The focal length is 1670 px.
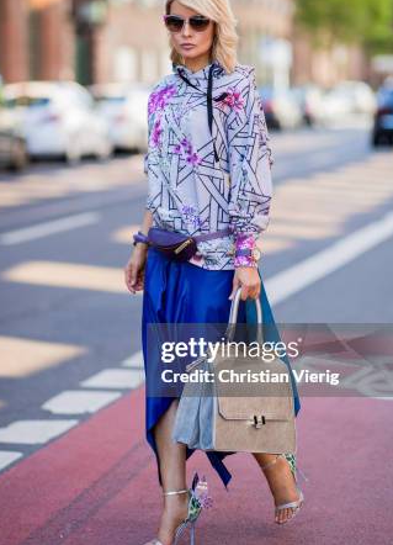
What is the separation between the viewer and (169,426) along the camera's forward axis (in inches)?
206

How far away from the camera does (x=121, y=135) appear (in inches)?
1395

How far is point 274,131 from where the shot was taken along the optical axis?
55616 mm

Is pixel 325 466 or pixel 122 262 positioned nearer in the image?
pixel 325 466

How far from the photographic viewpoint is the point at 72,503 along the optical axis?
5.95m

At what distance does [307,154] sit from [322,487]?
101 feet

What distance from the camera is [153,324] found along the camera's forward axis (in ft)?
17.3

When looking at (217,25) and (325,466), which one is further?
(325,466)

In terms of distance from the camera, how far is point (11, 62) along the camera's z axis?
49.2m

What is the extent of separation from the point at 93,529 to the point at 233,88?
1554 mm

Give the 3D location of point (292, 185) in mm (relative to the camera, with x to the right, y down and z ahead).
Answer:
(1463, -1323, 25363)

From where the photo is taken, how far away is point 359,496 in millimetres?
6021

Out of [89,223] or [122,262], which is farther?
[89,223]

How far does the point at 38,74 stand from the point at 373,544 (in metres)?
48.1

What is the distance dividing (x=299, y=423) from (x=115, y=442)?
91 centimetres

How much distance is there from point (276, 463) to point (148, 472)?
118cm

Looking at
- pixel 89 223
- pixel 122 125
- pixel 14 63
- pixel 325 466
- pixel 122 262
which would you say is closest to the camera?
pixel 325 466

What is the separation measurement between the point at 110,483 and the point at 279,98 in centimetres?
5024

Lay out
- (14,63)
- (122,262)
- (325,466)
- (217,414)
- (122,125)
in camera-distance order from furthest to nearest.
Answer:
(14,63), (122,125), (122,262), (325,466), (217,414)

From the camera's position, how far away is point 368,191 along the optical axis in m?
23.7

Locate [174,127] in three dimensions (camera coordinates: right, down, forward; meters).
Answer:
(-0.07, -0.45, 5.16)

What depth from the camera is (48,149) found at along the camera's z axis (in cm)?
3143

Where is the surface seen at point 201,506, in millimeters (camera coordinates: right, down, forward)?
(16, 747, 5351)
